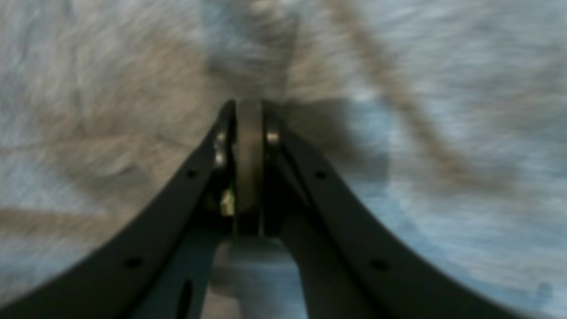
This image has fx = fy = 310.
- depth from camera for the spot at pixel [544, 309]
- 12.8 cm
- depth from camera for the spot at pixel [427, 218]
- 12.2 cm
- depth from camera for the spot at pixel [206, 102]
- 11.8 cm
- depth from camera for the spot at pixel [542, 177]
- 11.2 cm
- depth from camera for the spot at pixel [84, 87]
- 12.3 cm
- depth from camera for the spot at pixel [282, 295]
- 13.6 cm
